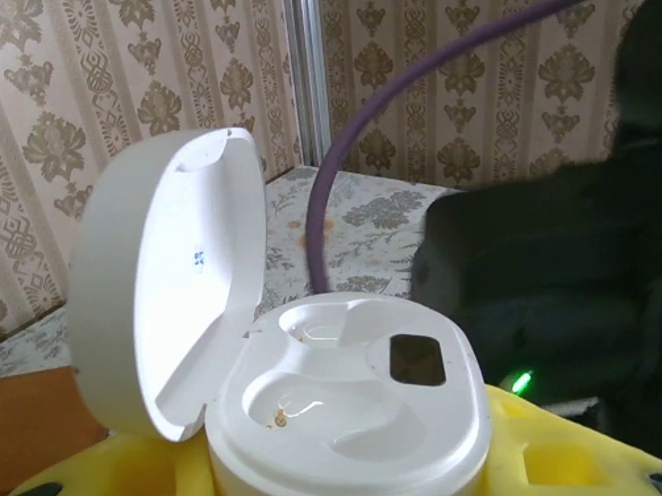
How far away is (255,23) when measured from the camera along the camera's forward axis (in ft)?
2.443

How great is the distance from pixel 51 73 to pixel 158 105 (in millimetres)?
135

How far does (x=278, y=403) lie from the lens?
72 millimetres

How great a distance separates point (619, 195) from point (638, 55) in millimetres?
47

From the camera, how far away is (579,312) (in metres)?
0.141

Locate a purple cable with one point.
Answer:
[438,55]

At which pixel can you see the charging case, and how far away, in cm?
(346, 422), 6.8 cm

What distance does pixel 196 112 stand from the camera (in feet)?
2.256

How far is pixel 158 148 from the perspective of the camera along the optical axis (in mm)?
64

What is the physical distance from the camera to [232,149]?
0.094m

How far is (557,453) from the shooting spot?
6.9cm

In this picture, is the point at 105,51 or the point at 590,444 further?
the point at 105,51

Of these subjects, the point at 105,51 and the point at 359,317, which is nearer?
the point at 359,317

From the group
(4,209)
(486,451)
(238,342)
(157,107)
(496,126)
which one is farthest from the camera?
(496,126)

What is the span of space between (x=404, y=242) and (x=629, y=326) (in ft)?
1.567

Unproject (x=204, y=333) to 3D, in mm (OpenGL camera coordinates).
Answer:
(-23, -15, -93)

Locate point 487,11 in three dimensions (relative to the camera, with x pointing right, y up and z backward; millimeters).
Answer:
(206, 311, -656)

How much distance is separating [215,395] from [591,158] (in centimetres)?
71.1

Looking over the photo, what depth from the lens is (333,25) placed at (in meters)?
0.790

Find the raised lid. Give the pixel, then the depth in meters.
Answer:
(170, 287), 0.080 meters
